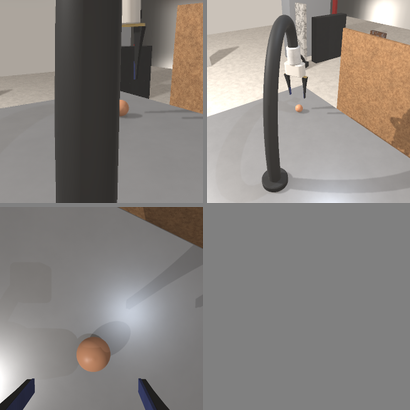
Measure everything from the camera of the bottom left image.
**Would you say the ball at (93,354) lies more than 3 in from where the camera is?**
yes

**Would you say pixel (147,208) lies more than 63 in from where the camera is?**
no

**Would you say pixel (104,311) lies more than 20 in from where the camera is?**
no

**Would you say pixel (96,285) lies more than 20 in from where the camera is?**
no

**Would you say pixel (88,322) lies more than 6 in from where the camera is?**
yes

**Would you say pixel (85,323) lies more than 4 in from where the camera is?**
yes

